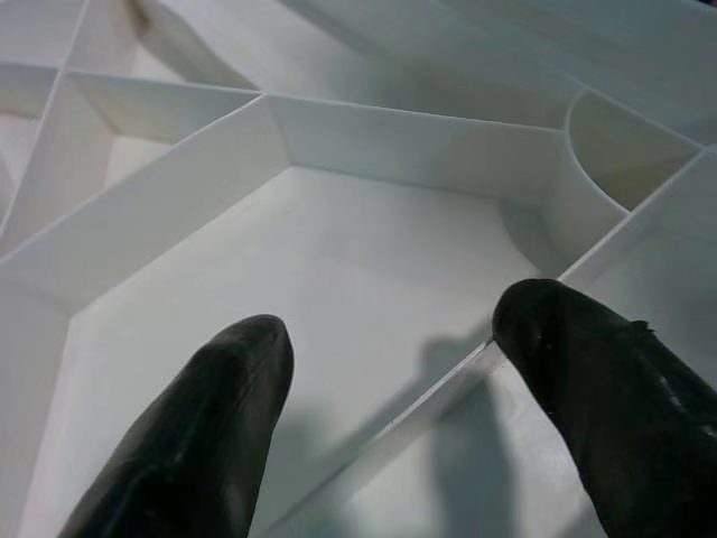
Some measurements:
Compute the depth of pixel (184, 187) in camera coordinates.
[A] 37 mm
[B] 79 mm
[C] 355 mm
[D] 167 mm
D
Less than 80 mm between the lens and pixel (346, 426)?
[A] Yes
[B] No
B
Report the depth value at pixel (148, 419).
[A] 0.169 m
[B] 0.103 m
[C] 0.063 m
C
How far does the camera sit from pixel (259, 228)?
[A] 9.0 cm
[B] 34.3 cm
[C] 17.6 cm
C
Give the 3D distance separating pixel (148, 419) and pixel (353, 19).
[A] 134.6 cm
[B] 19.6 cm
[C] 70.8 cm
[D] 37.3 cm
B
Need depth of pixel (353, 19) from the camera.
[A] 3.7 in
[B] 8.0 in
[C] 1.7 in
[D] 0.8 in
B
